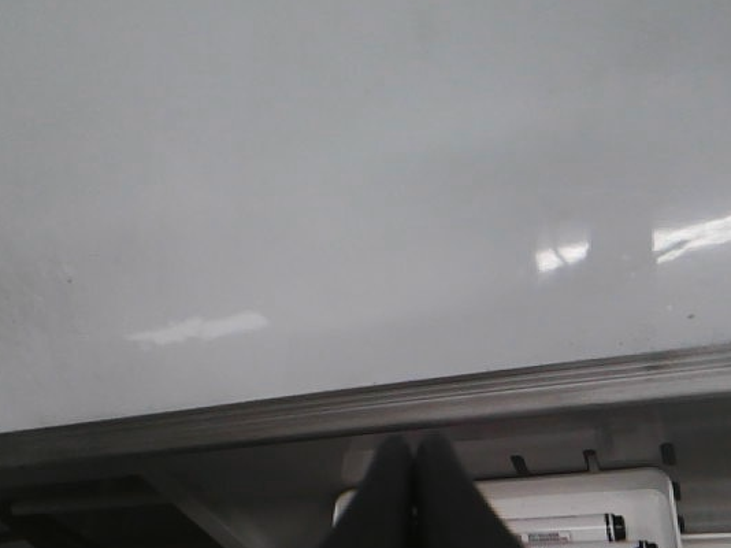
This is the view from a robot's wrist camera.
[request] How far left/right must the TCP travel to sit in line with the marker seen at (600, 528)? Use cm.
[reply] Right by 10.6 cm.
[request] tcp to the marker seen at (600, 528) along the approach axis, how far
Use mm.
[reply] 205 mm.
